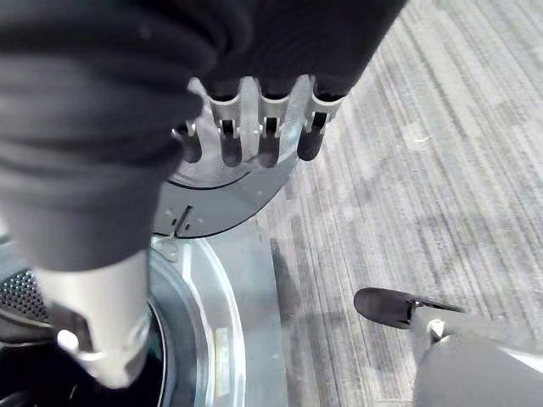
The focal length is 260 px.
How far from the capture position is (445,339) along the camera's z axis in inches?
6.11

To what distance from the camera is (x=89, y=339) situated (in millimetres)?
88

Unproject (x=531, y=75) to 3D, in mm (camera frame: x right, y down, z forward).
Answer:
(590, -319, 579)

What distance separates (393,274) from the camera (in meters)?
0.559

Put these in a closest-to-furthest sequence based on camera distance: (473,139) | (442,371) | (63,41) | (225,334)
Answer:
(63,41) < (442,371) < (225,334) < (473,139)

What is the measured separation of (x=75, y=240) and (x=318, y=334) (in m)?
0.595

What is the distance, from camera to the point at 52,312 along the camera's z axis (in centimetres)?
8.3

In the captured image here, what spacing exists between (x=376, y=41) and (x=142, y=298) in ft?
0.359

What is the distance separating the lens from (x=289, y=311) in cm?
61.9

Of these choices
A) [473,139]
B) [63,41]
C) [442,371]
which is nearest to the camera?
[63,41]

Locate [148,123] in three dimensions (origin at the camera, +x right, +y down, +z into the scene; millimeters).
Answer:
(-27, -22, 60)

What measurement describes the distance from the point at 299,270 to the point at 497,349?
525mm

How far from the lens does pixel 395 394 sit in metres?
0.495

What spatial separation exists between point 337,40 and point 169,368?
0.440 m

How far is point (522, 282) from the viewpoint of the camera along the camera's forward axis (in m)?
0.470

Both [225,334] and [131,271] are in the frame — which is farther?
[225,334]

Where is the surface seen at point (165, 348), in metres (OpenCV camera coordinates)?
(-0.145, 0.189, 0.387)

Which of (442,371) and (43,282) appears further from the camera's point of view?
(442,371)

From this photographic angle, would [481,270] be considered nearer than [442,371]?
No

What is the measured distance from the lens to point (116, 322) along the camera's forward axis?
0.088 metres

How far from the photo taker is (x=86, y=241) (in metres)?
0.067

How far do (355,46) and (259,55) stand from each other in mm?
28

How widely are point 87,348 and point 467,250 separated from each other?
626mm
